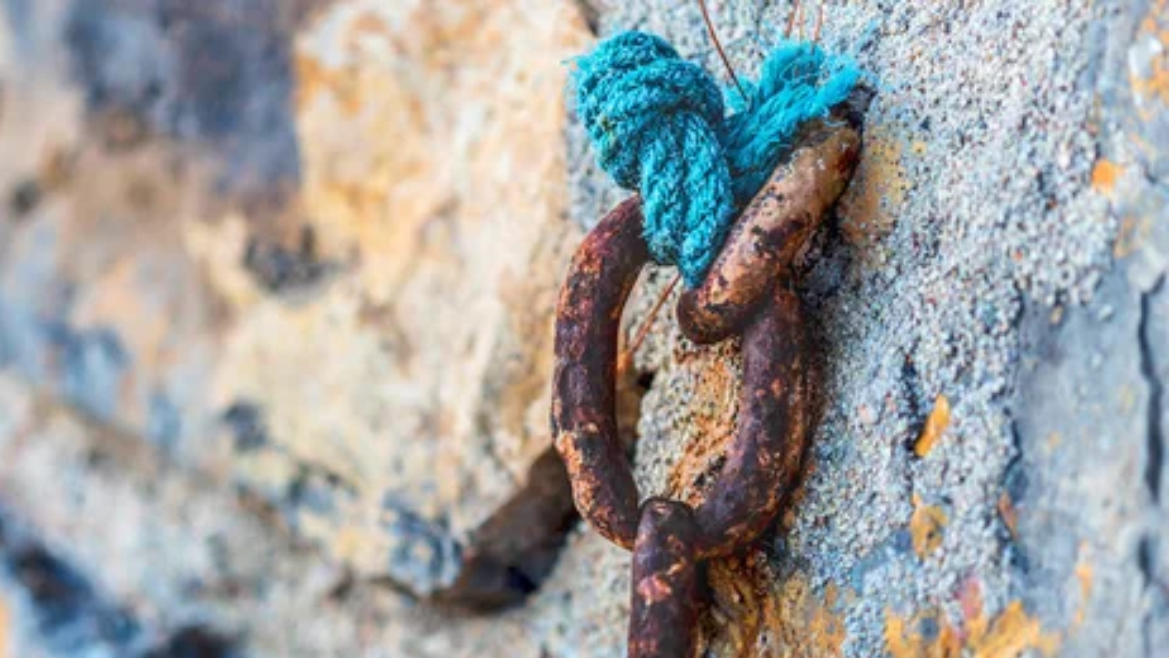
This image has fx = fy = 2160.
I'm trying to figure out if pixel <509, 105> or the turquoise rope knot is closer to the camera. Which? The turquoise rope knot
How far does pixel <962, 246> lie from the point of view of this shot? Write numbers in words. Twenty-one inches
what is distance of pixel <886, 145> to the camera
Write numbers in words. Twenty-two inches
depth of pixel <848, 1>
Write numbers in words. Twenty-three inches
